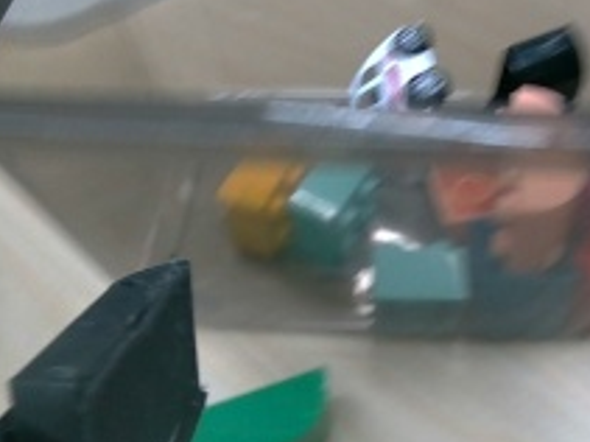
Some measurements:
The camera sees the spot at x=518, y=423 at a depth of 8.0 in.
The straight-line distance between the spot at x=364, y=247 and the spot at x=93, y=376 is 4.4 in.
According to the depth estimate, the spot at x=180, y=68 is 12.3 in from the camera.
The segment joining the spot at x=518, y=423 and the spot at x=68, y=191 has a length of 6.4 in.
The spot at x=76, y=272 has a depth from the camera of 10.1 in.
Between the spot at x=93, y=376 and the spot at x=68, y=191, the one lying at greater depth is the spot at x=68, y=191.
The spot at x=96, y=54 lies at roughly 9.4 in from the camera.
